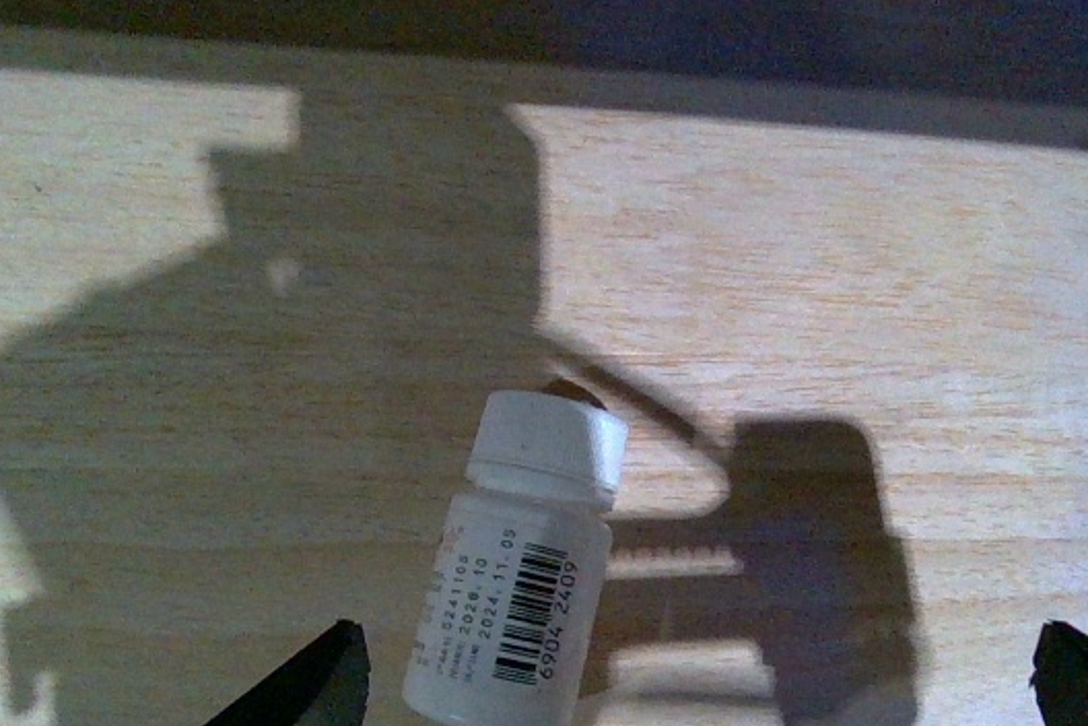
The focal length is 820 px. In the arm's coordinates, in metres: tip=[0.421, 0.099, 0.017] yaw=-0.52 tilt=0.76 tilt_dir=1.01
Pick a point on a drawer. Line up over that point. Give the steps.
Drawer: pixel (899, 275)
Spot straight below the gripper: (654, 659)
Error right in the image ≈ 0.048 m
Error up in the image ≈ 0.076 m
Image right, in the arm's axes = (cos(yaw), sin(yaw)) = (cos(-0.52), sin(-0.52)) = (0.868, -0.497)
Image up, in the arm's axes = (-sin(yaw), cos(yaw)) = (0.497, 0.868)
Move = error right * image right + error up * image up = 0.048 * (0.868, -0.497) + 0.076 * (0.497, 0.868) = (0.079, 0.042) m
Target = tip + move = (0.421, 0.099) + (0.079, 0.042) = (0.500, 0.141) m
Length of the move = sqrt(0.079^2 + 0.042^2) = 0.089 m
Lined up before moving (within 0.02 m)? 0.089 >= 0.02, so no
